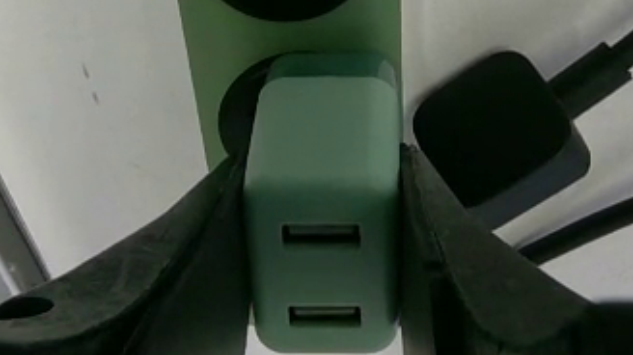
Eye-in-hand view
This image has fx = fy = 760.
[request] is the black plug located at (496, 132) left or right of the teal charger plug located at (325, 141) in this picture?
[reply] right
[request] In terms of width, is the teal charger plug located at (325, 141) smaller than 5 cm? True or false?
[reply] true
